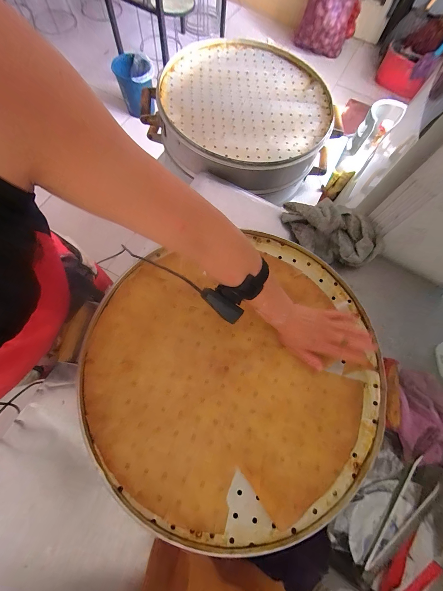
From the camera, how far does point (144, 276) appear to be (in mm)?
464

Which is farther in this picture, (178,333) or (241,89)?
(241,89)

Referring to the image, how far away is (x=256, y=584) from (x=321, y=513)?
0.433ft

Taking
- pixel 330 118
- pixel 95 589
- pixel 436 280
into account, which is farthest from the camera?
pixel 330 118

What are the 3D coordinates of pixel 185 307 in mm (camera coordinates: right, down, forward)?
(-69, 23, 459)

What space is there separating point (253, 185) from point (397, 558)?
2.857 feet

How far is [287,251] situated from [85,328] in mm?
424

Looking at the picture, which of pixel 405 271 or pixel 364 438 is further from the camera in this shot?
pixel 405 271

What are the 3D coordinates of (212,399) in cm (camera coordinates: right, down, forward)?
(-1.6, 18.3, 41.8)

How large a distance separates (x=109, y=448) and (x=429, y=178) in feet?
2.464

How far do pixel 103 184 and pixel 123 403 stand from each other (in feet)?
1.163

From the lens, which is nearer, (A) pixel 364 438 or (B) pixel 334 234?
(A) pixel 364 438

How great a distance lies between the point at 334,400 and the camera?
43.3 cm

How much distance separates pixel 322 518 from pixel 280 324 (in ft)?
1.015

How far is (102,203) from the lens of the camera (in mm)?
218

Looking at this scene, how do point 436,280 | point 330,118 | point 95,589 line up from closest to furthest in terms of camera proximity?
1. point 95,589
2. point 436,280
3. point 330,118

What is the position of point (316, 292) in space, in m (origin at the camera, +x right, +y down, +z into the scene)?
(0.195, -0.007, 0.487)

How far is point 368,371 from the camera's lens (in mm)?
442

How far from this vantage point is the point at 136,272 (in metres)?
0.464

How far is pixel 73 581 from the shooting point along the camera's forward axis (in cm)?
41.1

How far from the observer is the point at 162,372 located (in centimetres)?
42.6

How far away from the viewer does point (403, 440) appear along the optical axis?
0.468 m

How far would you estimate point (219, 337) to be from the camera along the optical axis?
447 millimetres
